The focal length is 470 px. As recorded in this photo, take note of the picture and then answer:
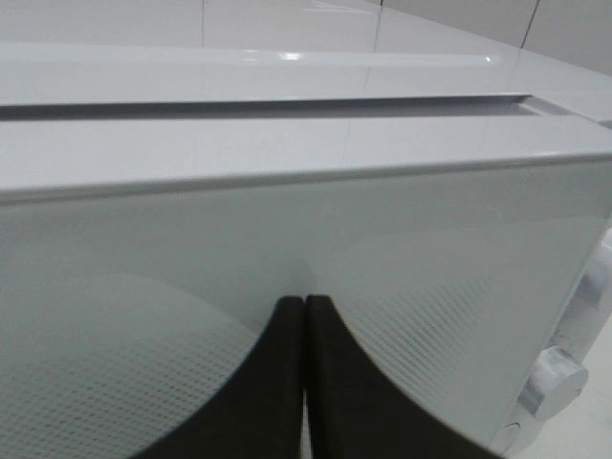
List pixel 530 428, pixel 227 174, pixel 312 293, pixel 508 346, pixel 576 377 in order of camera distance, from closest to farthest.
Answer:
pixel 227 174 → pixel 312 293 → pixel 508 346 → pixel 576 377 → pixel 530 428

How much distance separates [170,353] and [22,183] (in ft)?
0.167

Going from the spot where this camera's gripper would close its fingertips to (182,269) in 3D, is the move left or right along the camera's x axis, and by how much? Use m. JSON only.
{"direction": "left", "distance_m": 0.026}

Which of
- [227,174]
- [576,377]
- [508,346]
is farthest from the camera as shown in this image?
[576,377]

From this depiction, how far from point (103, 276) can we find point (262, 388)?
42 mm

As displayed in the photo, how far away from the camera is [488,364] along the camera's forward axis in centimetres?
17.5

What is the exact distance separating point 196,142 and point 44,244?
37 mm

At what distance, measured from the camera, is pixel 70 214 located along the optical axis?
8.8 cm

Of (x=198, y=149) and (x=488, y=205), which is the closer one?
(x=198, y=149)

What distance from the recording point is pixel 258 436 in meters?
0.063

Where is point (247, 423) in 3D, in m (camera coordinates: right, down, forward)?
(-0.008, 0.030, 0.067)

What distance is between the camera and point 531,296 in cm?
16.4

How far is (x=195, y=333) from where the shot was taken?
11.2cm

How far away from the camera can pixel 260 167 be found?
0.331ft

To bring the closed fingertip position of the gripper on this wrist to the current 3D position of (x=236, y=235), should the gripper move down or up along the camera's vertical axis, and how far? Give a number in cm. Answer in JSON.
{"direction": "up", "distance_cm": 2.6}

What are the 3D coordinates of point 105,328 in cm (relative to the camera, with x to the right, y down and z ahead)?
(-4.3, 2.6, 10.2)

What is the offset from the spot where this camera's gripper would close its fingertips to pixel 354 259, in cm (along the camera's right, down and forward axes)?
(1.3, -1.9, 0.1)

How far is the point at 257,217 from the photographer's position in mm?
105

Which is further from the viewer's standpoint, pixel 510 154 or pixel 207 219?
pixel 510 154

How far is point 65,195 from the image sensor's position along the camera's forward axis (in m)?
0.086

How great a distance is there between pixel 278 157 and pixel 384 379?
5.2 cm

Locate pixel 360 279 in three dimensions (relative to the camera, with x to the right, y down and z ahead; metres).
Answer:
(0.015, 0.019, 0.126)

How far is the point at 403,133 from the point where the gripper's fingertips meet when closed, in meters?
0.059

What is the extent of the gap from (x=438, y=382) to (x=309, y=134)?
0.336 ft

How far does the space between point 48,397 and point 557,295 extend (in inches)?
6.37

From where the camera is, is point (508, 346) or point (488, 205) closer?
point (488, 205)

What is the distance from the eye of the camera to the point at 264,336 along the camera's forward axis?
3.75 inches
